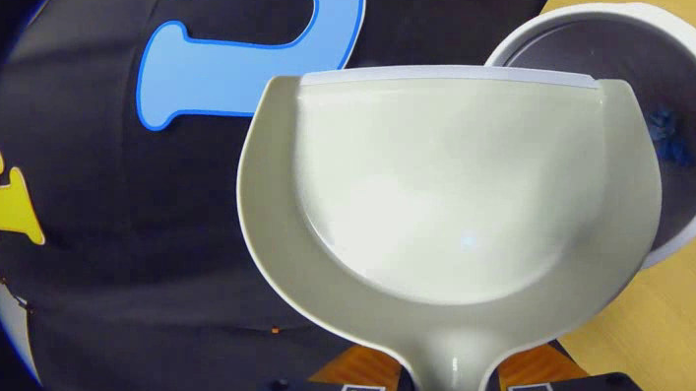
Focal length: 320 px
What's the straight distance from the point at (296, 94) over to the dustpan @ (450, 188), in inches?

3.9

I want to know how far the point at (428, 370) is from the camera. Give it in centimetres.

9.1

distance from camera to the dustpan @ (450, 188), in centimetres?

13.7

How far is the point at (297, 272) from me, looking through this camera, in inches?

5.2

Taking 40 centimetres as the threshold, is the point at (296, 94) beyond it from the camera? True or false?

False

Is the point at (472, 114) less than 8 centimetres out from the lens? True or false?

False

